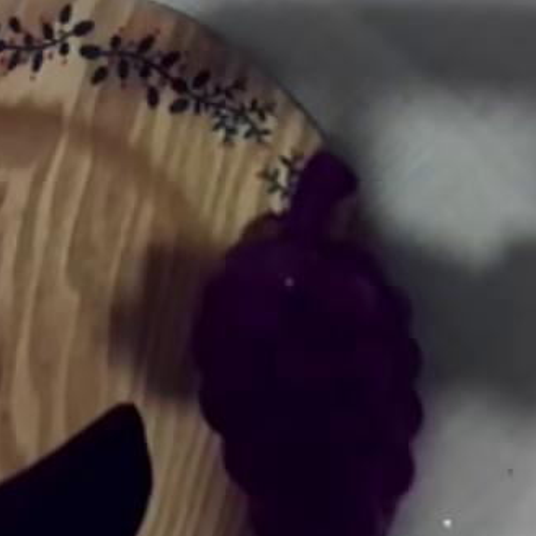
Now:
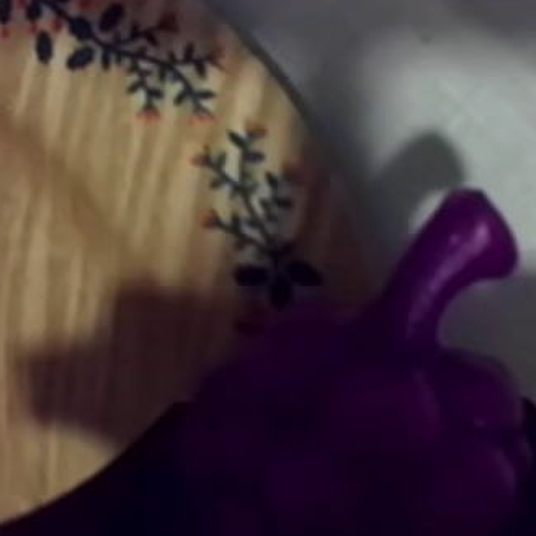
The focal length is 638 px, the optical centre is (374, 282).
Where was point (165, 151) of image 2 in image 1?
[238, 168]
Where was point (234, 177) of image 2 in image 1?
[283, 185]
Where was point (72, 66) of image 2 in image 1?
[173, 110]
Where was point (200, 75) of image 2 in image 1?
[261, 119]
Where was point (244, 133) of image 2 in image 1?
[290, 157]
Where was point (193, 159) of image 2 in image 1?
[257, 174]
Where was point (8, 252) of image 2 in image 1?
[119, 238]
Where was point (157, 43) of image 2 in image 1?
[233, 97]
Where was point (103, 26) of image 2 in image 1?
[195, 85]
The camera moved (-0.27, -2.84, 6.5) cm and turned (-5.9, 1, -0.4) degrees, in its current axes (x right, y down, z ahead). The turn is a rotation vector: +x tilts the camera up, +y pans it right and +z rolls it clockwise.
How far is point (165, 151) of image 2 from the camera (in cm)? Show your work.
Match in image 1: (238, 168)
Lens distortion: too large to triangulate
Depth ≈ 12.5 cm
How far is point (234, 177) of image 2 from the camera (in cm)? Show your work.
Match in image 1: (283, 185)
Lens distortion: small
With the camera's turn undone = (283, 185) rotated by (5.9, -1, 0.4) degrees = (270, 115)
Disparity in y = 115 - 177 = -62 px
Pixels from centre = 115 - 282 = -167 px
Depth = (focal length × move down - pixels from centre × move ahead) / disparity = (638 × (-2.84) - (-167) × 6.5) / (-62) = (-1811.92 - (-1085.5)) / (-62) = -726.42 / (-62) = 11.7 cm
